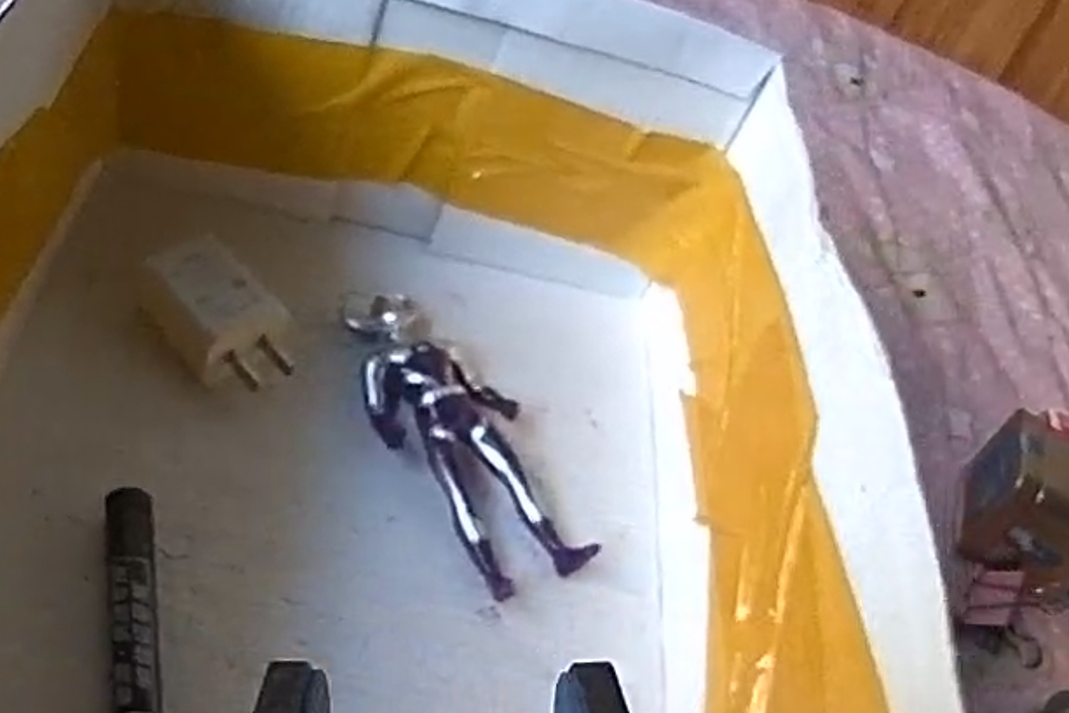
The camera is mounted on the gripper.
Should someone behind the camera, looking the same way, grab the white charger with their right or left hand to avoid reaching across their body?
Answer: Left.
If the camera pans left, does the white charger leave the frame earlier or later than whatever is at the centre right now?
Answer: Later.
